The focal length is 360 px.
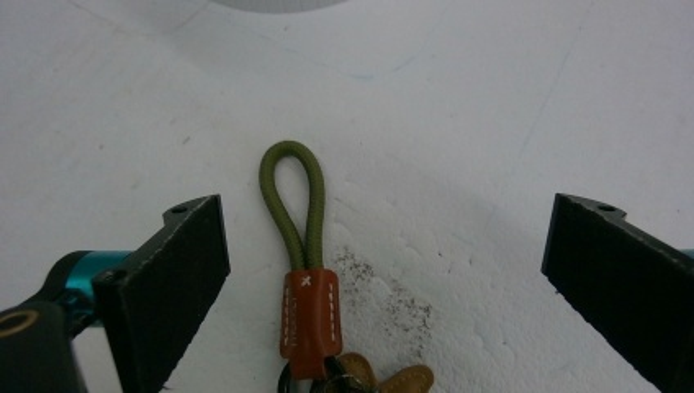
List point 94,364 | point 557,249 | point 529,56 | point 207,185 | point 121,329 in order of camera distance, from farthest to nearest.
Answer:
1. point 529,56
2. point 207,185
3. point 94,364
4. point 557,249
5. point 121,329

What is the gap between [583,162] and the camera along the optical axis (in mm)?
171

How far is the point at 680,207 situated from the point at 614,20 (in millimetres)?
115

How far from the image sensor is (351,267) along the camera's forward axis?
15.6 cm

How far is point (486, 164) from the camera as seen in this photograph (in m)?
0.173

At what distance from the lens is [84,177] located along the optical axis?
6.91 inches

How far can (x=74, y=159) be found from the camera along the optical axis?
180 millimetres

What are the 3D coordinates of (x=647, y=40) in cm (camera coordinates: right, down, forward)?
(16.9, -8.8, 19.8)

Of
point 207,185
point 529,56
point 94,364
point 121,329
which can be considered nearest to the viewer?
point 121,329

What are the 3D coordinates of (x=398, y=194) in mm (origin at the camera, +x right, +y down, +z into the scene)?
(25, -2, 168)

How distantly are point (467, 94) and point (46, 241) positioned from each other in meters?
0.218

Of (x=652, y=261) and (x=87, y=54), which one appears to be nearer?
(x=652, y=261)

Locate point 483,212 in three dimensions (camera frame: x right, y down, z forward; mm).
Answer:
(64, 7, 164)

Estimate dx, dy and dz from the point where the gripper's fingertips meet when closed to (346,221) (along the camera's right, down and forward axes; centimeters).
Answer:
(-0.9, 0.3, 5.1)

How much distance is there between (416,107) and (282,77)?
0.246 feet

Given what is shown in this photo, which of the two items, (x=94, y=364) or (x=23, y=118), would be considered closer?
(x=94, y=364)

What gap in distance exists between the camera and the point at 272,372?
14.1cm

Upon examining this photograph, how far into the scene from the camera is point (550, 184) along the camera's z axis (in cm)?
16.8

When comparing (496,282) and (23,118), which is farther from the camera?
(23,118)

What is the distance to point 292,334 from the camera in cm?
13.4

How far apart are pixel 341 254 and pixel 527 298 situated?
8.1 cm

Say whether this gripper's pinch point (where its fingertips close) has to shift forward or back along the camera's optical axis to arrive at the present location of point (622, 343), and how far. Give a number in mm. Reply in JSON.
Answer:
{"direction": "back", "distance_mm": 35}

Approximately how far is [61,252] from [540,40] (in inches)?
10.64

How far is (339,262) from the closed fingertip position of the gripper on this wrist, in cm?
5.0

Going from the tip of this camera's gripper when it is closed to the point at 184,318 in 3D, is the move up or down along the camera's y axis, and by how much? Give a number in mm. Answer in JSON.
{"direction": "down", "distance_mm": 18}

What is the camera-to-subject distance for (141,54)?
205 millimetres

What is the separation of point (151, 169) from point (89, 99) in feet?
0.204
